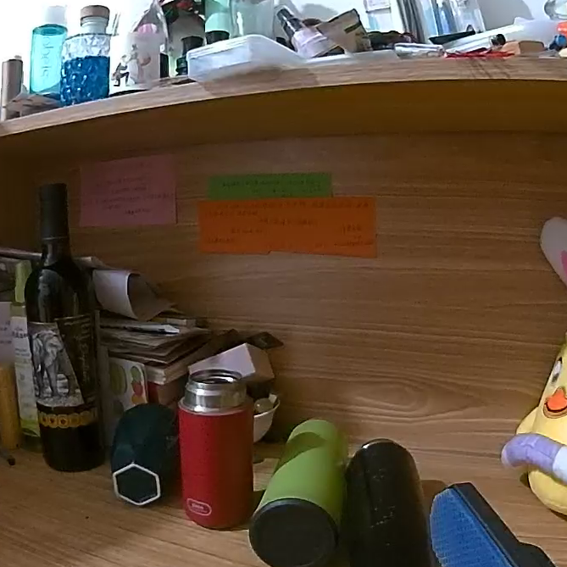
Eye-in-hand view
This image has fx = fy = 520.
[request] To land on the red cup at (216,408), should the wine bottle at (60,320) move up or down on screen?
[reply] Down
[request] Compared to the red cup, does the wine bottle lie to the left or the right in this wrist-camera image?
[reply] Left
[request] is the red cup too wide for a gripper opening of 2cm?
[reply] Yes
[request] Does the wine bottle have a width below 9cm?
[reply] Yes
